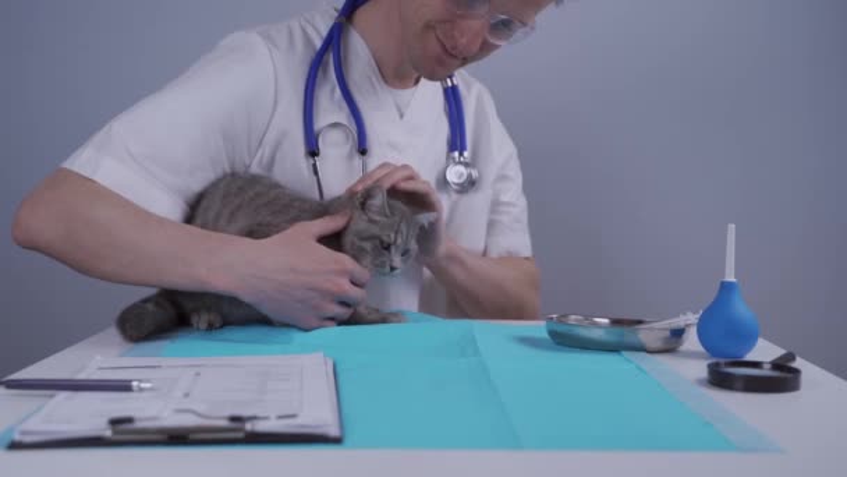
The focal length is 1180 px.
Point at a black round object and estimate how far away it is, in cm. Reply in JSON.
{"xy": [757, 374], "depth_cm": 102.6}
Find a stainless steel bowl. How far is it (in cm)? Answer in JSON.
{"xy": [616, 334], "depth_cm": 113.6}
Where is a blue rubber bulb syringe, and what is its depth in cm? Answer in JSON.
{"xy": [729, 314], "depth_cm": 113.5}
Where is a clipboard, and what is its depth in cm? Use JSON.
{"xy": [192, 403], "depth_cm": 89.1}
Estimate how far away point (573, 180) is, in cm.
188.2
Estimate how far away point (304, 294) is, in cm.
121.8
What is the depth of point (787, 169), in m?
1.832
